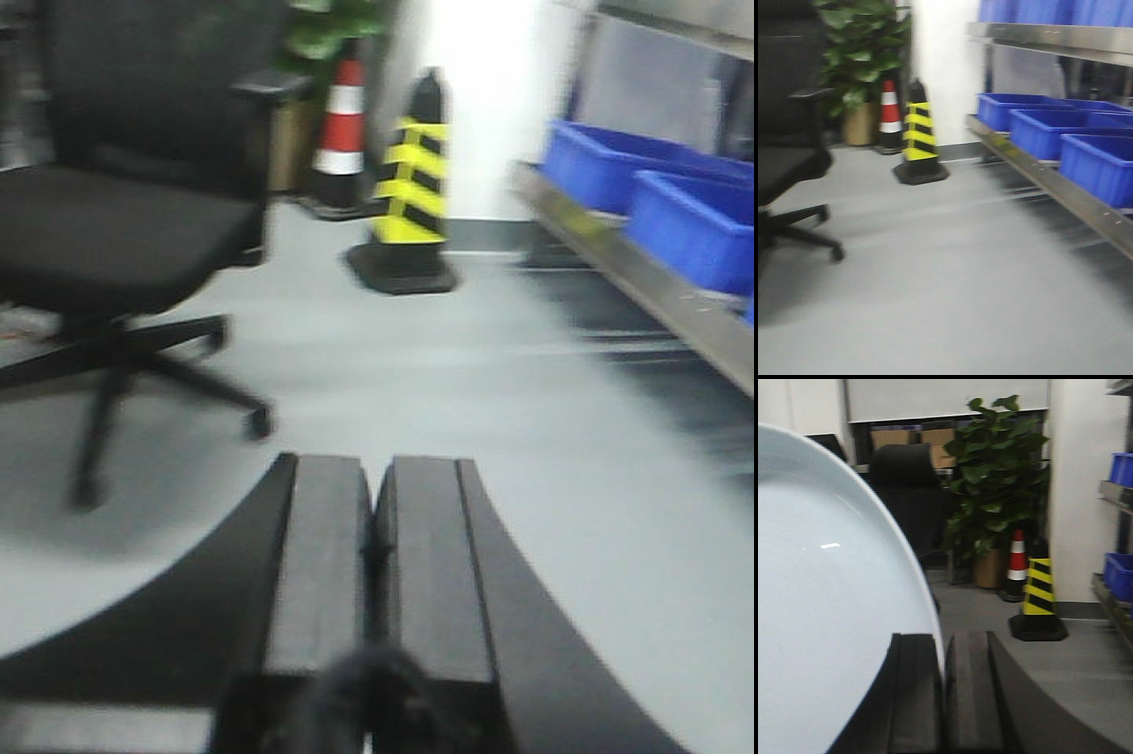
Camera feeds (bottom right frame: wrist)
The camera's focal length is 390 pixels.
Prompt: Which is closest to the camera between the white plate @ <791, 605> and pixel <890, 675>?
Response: pixel <890, 675>

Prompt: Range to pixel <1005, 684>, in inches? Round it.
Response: 3 inches

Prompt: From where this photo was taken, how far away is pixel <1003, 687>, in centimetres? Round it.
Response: 8 centimetres

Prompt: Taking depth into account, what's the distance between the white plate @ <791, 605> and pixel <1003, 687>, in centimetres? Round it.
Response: 12 centimetres

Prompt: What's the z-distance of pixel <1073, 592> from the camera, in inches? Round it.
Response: 98 inches

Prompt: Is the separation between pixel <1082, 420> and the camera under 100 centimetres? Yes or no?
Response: no

